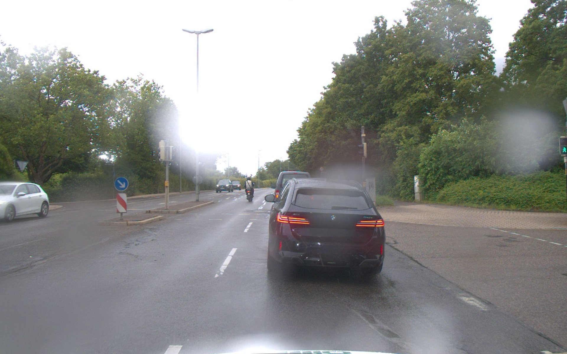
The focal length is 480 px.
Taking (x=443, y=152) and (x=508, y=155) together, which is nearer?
(x=508, y=155)

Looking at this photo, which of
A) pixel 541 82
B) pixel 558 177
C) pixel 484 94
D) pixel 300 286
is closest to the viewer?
pixel 300 286

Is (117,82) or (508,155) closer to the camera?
(508,155)

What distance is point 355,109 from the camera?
41.3 meters

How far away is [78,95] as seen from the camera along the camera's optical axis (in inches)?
1702

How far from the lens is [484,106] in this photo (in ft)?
105

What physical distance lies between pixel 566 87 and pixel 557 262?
16618 mm

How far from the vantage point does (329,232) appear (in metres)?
6.73

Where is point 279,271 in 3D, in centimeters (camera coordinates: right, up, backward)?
(-12, -130, -669)

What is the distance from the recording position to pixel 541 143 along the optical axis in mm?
23337

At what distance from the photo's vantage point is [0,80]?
50.0m

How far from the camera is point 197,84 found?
97.0 ft

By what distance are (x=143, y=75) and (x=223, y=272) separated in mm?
57152

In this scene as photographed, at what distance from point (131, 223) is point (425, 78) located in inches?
998

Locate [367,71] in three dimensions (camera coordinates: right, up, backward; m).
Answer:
(6.59, 8.11, -39.46)

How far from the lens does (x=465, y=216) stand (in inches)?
723

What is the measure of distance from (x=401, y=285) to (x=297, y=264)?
4.81ft

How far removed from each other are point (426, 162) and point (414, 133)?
19.9 feet

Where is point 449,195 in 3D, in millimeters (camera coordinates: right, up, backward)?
(8104, -1017, -24004)

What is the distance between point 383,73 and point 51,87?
96.6ft

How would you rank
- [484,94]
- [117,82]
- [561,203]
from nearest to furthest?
[561,203] < [484,94] < [117,82]

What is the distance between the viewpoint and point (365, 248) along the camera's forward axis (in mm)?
6794

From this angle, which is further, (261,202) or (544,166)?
(544,166)
